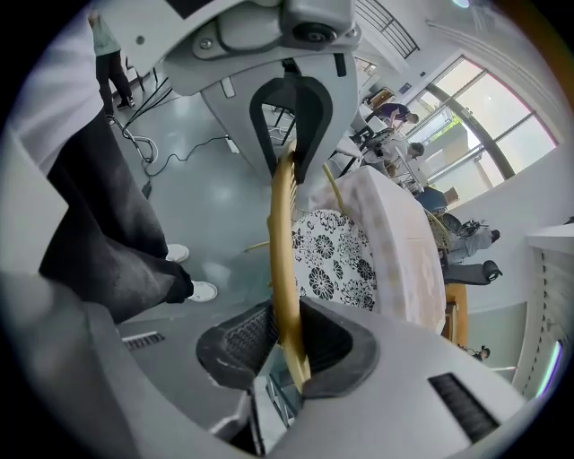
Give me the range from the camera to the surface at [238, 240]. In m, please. roughly 0.827 meters
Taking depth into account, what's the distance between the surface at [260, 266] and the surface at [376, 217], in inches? roughly 27.9 inches
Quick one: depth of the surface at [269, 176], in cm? roughly 11.3 centimeters
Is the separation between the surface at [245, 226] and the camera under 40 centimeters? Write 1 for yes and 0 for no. 0
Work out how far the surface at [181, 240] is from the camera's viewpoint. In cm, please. roughly 67.1 centimeters
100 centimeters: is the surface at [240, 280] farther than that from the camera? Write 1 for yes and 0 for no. 0
